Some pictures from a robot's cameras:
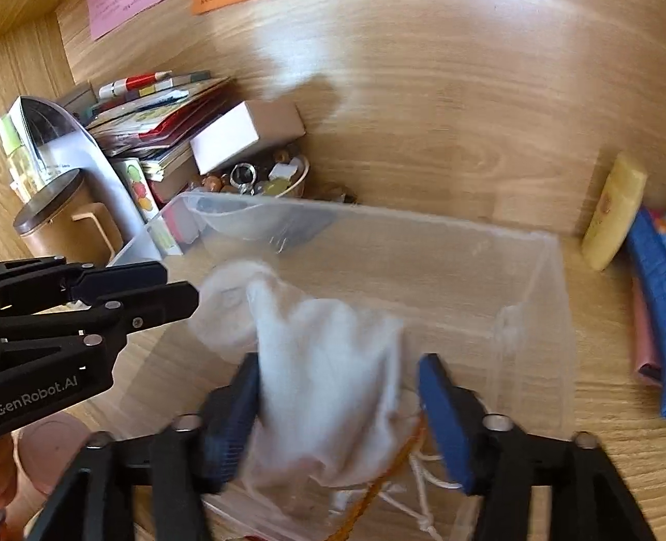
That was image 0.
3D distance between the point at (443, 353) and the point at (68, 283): 22 cm
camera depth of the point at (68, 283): 12 cm
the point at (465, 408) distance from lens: 8 cm
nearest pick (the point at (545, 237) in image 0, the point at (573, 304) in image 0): the point at (545, 237) in image 0
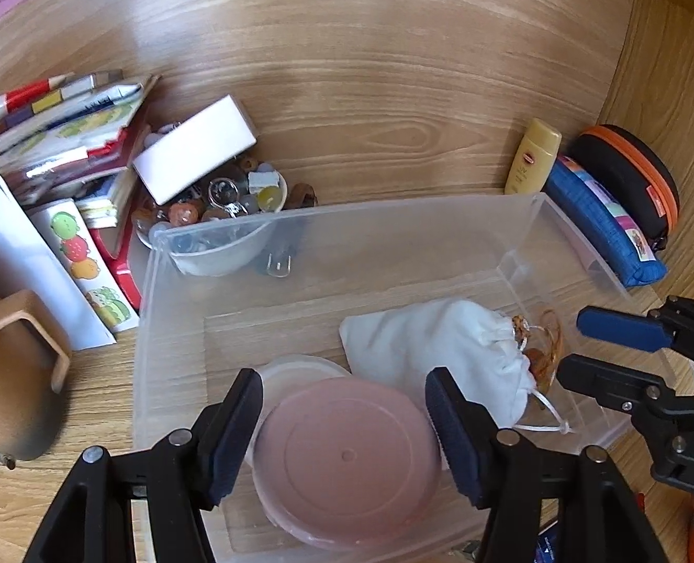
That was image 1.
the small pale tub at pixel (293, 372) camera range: 14 cm
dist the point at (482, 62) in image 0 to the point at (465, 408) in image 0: 23 cm
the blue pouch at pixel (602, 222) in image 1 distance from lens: 24 cm
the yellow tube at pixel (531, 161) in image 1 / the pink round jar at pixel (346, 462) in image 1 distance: 33 cm
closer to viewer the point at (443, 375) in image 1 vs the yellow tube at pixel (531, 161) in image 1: the point at (443, 375) in image 1
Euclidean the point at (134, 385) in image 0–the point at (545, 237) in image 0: 28 cm
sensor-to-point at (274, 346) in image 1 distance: 19 cm
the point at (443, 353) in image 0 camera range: 19 cm
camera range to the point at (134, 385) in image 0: 19 cm
